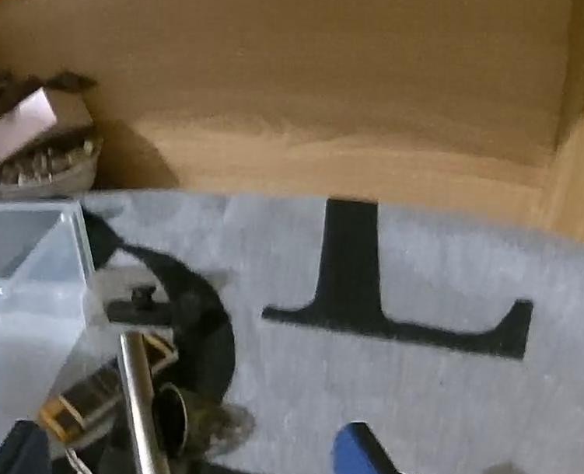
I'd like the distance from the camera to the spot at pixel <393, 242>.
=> The depth is 35.0 centimeters.
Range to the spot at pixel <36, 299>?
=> That's 20.3 centimeters.
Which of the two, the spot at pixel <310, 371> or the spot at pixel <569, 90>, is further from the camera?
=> The spot at pixel <569, 90>.
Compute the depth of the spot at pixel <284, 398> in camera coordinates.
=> 23.2 centimeters.
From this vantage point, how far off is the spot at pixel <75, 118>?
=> I'd estimate 39.3 centimeters.
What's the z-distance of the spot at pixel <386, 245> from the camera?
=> It's about 34.7 centimeters away.
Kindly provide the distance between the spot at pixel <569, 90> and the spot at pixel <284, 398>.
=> 35.8 centimeters
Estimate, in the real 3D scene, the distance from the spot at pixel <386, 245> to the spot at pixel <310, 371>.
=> 13.2 centimeters or so.
